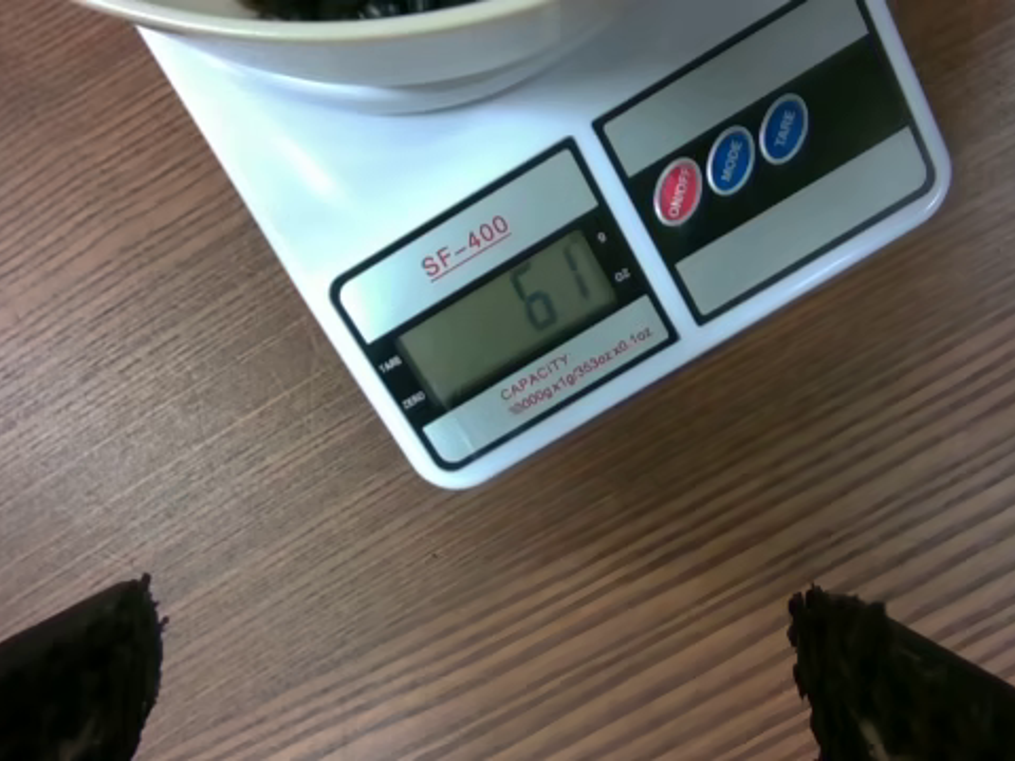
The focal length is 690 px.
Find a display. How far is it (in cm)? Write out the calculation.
Position in the image: (542, 299)
Endpoints: (419, 373), (599, 267)
Apparent size = sqrt((599 - 419)**2 + (373 - 267)**2) = 209 px
Actual size ~ 5.0 cm
Distance = focal length * actual size / apparent size = 690 * 5.0 / 209 = 16.5 cm
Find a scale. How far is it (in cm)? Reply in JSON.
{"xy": [538, 239], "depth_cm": 16.2}
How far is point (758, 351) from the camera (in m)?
0.184
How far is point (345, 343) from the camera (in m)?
0.165
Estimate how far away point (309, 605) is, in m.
0.192
